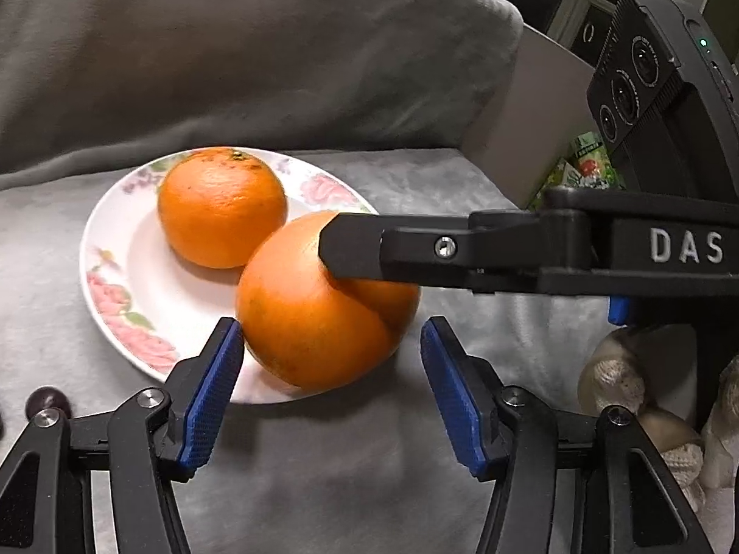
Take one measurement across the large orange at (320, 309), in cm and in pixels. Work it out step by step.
Actual size ≈ 5.6 cm
Edge pixels: (257, 251), (379, 363)
Size in pixels = sqrt((379 - 257)^2 + (363 - 251)^2) = 166 px
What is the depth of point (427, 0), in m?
0.280
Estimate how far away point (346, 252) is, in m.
0.106
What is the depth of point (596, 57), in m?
1.388
